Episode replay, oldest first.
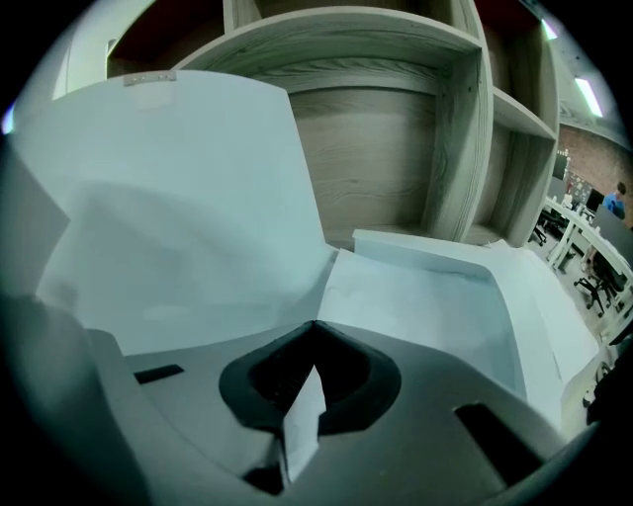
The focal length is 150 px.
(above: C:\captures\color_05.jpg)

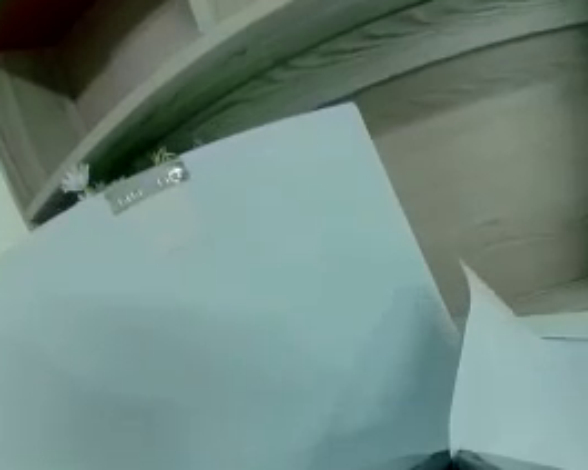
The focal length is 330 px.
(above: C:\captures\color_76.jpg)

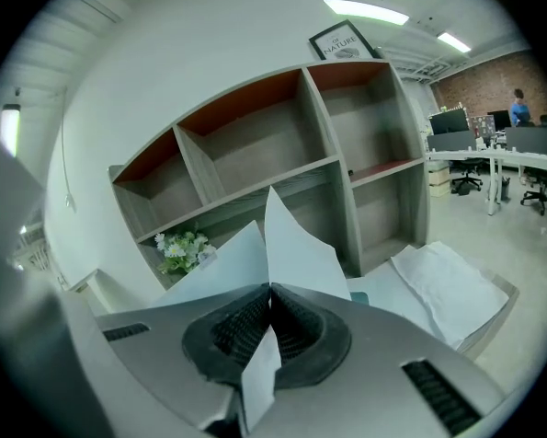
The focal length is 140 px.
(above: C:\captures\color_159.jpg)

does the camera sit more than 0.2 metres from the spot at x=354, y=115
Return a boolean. true
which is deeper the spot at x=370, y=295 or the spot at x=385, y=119 the spot at x=385, y=119
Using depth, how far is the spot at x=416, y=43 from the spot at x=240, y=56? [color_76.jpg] 0.149 metres
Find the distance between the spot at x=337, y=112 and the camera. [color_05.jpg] 0.204 metres
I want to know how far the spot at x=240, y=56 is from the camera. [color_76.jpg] 0.271 metres
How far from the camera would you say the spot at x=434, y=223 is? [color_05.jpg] 0.262 metres
